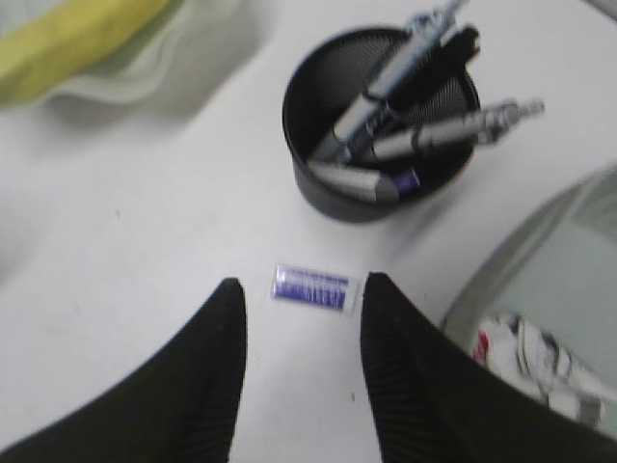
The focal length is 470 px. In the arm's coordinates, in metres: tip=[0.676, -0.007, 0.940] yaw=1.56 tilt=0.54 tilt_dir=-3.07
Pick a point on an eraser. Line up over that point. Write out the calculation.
Eraser: at (314, 286)
Where the gripper would land: (314, 287)
Gap right in the picture ≈ 0.000 m
Gap up in the picture ≈ 0.001 m
Picture right, in the arm's axes = (cos(yaw), sin(yaw)) = (cos(1.56), sin(1.56)) = (0.011, 1.000)
Picture up, in the arm's axes = (-sin(yaw), cos(yaw)) = (-1.000, 0.011)
Move = gap right × picture right + gap up × picture up = 0.000 × (0.011, 1.000) + 0.001 × (-1.000, 0.011) = (-0.001, 0.000) m
New position = tip + move = (0.676, -0.007) + (-0.001, 0.000) = (0.675, -0.007) m
Length of the move = √((-0.001)² + 0.000²) = 0.001 m
Lined up before the move (within 0.02 m)? 0.001 < 0.02, so yes
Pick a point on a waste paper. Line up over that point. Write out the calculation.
Waste paper: at (526, 362)
Where the gripper would land: (314, 287)
Gap right in the picture ≈ 0.109 m
Gap up in the picture ≈ -0.037 m
Picture right, in the arm's axes = (cos(yaw), sin(yaw)) = (cos(1.56), sin(1.56)) = (0.011, 1.000)
Picture up, in the arm's axes = (-sin(yaw), cos(yaw)) = (-1.000, 0.011)
Move = gap right × picture right + gap up × picture up = 0.109 × (0.011, 1.000) + (-0.037) × (-1.000, 0.011) = (0.038, 0.109) m
New position = tip + move = (0.676, -0.007) + (0.038, 0.109) = (0.714, 0.102) m
Length of the move = √(0.038² + 0.109²) = 0.115 m
Lined up before the move (within 0.02 m)? 0.115 ≥ 0.02, so no
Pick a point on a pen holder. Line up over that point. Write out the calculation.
Pen holder: at (382, 125)
Where the gripper would land: (314, 287)
Gap right in the picture ≈ 0.032 m
Gap up in the picture ≈ 0.077 m
Picture right, in the arm's axes = (cos(yaw), sin(yaw)) = (cos(1.56), sin(1.56)) = (0.011, 1.000)
Picture up, in the arm's axes = (-sin(yaw), cos(yaw)) = (-1.000, 0.011)
Move = gap right × picture right + gap up × picture up = 0.032 × (0.011, 1.000) + 0.077 × (-1.000, 0.011) = (-0.077, 0.033) m
New position = tip + move = (0.676, -0.007) + (-0.077, 0.033) = (0.599, 0.026) m
Length of the move = √((-0.077)² + 0.033²) = 0.084 m
Lined up before the move (within 0.02 m)? 0.084 ≥ 0.02, so no
